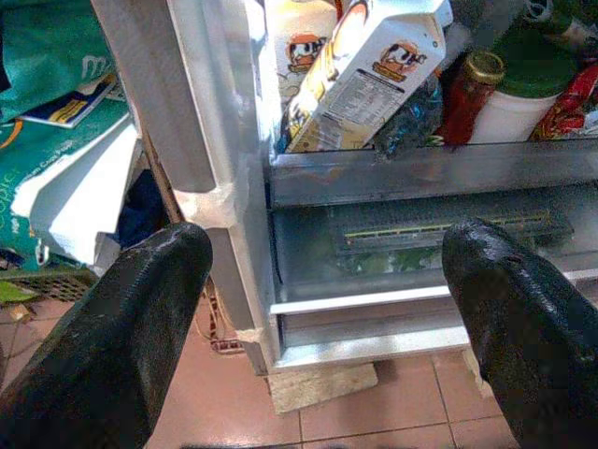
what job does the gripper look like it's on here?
It seems to be working at an open fridge, probably to reach something inside or handle the lower drawer.
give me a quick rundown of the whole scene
An open fridge stands on a reddish tiled floor, with cartons, bottles and jars on an upper shelf and a clear drawer below. To the left there are teal packages and loose white paper. Two dark gripper fingers reach in from the bottom corners.
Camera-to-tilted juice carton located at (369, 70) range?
Approximately 306 millimeters.
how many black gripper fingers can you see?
Two
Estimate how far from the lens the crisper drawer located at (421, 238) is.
About 473 millimeters from the camera.
